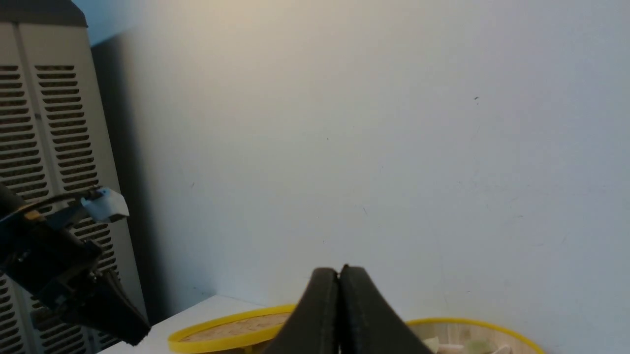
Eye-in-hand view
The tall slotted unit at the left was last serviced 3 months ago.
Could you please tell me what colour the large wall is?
Pale grey or off-white
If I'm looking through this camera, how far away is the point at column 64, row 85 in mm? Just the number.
979
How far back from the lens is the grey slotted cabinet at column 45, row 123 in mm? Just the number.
941
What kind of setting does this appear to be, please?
Indoors, in front of a plain wall
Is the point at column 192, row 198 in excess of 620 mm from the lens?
yes
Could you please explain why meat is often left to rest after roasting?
Resting lets the juices settle back through the meat, so less is lost when it is carved.
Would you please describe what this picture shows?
The picture shows a plain pale wall with a tall slotted grey unit and a black mechanical arm at the left, yellow-rimmed round objects along the bottom, and dark gripper fingers in front of them.
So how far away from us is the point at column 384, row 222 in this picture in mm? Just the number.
726
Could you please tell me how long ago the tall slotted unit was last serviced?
It was last serviced 3 months ago.
